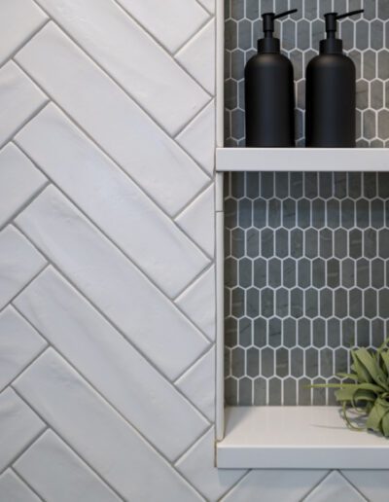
Prompt: Would the white subway tile seen at 111,364 go between two walls 0.1 meters apart?
Response: yes

Prompt: Let me know whether the black soap dispenser seen at 269,91 exceeds 0.1 meters in width.
Response: no

Prompt: Please, the length of the black soap dispenser seen at 269,91 in m? Digits only.
Response: 0.18

Prompt: Tell me how long the white tile corner edge seen at 219,328 is, end to end. Use m. Digits only.
Response: 0.31

Prompt: How long is the white subway tile seen at 111,364, as best you can tell in m? Digits only.
Response: 0.31

Prompt: the depth at the black soap dispenser seen at 269,91 in m? Digits only.
Response: 1.39

